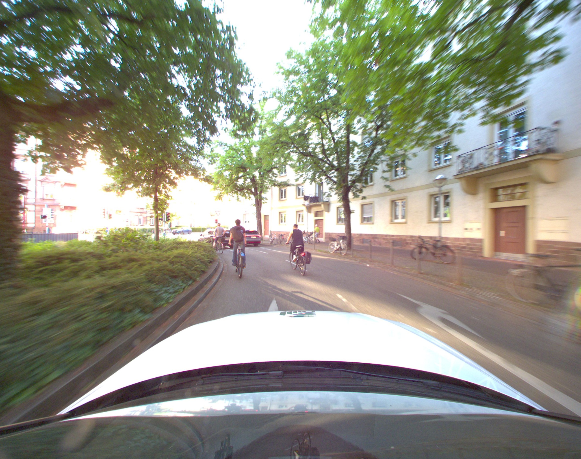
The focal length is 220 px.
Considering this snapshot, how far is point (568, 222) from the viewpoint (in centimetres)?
737

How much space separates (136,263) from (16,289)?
2.12 metres

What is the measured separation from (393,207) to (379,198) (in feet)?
4.59

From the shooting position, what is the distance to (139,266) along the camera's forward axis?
5.11 meters

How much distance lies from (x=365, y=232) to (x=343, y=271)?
10.8 metres

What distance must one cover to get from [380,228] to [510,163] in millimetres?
8846

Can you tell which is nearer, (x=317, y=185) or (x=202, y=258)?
(x=202, y=258)

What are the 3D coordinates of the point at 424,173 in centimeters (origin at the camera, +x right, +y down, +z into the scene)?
(784, -328, 1313)

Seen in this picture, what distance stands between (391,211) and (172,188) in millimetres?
14803

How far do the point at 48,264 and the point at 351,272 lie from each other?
8.26 meters

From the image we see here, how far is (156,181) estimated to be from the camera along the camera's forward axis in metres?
12.3

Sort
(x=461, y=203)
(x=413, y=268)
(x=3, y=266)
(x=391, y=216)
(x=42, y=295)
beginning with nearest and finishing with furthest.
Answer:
(x=42, y=295), (x=3, y=266), (x=413, y=268), (x=461, y=203), (x=391, y=216)

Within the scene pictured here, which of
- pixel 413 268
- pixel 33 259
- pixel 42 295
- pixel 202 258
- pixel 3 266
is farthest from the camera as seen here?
pixel 413 268

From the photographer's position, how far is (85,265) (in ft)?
16.7

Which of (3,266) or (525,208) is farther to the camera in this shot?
(525,208)

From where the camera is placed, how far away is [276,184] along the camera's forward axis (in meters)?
28.1

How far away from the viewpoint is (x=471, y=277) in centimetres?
657

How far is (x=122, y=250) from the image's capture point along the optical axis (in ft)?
22.9

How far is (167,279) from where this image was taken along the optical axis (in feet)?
14.9

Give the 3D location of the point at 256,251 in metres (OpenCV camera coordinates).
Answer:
(-2.53, 1.54, 14.55)

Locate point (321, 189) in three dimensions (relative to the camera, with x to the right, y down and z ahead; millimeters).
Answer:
(2968, -4230, 23726)

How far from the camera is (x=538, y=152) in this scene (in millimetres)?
7409
